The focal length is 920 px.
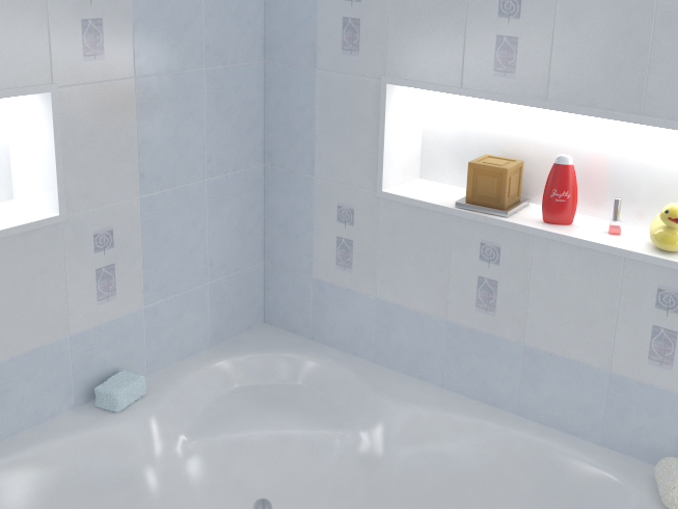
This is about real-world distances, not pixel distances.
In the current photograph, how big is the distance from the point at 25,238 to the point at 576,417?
151 centimetres

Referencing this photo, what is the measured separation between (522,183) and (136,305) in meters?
1.16

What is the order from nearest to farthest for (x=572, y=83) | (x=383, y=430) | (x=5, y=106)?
(x=572, y=83) < (x=5, y=106) < (x=383, y=430)

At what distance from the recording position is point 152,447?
2548mm

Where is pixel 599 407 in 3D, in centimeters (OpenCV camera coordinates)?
(69, 41, 243)

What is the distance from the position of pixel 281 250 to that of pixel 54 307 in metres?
0.80

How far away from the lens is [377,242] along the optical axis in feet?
9.05

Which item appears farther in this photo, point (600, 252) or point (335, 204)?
point (335, 204)

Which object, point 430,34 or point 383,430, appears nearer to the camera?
point 430,34

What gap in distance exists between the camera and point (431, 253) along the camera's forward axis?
8.68 ft

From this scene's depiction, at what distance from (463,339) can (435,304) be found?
0.13m

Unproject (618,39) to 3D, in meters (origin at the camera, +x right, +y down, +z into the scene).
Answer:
(0.66, -0.51, 2.14)

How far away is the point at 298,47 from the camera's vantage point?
276 cm

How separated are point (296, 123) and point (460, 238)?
2.15 feet

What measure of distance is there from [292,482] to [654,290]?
1.16m

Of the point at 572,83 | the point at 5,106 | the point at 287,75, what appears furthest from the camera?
the point at 287,75

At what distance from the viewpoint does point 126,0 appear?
240 cm

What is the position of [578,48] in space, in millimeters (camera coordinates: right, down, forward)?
(586, -504, 2204)

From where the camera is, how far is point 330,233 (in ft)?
9.41

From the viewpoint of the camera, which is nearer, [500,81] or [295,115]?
[500,81]

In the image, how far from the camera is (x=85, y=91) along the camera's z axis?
7.80 feet

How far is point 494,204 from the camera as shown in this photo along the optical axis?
98.9 inches

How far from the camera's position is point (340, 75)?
2687mm
